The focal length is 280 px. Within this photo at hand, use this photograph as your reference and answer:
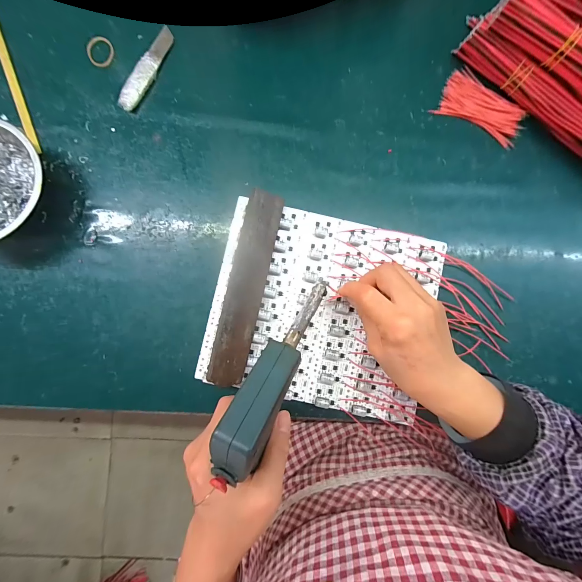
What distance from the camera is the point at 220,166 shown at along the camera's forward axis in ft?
1.006

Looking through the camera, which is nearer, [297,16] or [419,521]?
[419,521]

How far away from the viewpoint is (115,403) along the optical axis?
28.5 cm

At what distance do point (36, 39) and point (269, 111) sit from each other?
0.269 metres

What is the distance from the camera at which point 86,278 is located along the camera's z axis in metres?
0.295

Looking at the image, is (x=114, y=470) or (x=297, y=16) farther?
(x=114, y=470)

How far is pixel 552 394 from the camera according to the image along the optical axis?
0.301 meters

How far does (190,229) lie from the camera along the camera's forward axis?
0.301m

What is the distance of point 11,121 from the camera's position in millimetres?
299

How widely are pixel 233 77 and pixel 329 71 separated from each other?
0.111m

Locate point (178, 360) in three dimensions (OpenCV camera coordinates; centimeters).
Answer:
(-12.0, 7.4, 29.4)

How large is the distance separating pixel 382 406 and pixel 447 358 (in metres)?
0.098

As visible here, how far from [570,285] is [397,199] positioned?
219 mm

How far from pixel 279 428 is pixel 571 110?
0.451 metres

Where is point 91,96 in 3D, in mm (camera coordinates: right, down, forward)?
(-221, -216, 305)

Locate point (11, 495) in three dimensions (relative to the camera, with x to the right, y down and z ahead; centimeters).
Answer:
(-100.4, 73.3, 98.9)

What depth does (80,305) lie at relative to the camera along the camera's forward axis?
11.48 inches

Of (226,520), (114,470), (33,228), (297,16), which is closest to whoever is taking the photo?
(226,520)

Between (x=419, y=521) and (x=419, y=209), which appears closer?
(x=419, y=521)

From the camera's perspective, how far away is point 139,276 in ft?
0.974

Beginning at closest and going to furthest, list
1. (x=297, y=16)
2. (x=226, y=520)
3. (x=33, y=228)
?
(x=226, y=520), (x=33, y=228), (x=297, y=16)

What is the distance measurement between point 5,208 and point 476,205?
0.509 meters

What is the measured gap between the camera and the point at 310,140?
315 millimetres
